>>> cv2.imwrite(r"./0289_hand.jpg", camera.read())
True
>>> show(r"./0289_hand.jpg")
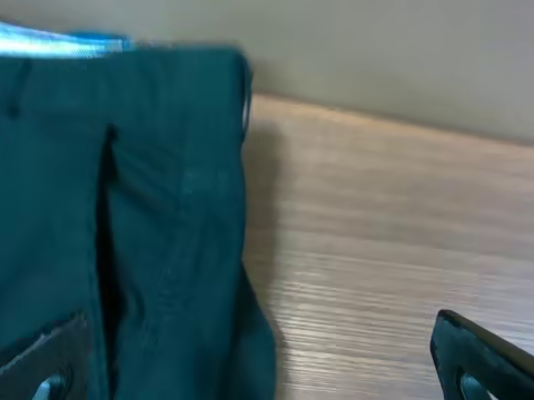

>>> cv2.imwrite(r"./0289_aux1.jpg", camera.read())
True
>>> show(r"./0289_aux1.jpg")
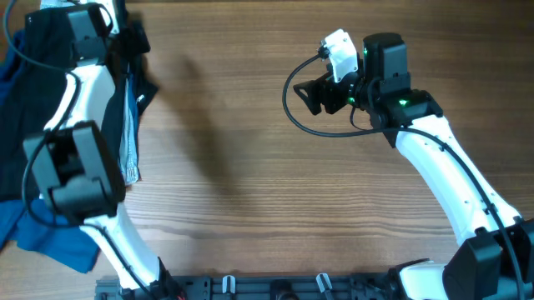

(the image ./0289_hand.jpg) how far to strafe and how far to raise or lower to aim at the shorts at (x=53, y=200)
Translate 3.7 inches left and 0.1 inches up.
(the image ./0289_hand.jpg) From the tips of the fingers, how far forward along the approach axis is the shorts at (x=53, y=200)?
2.9 inches along the approach axis.
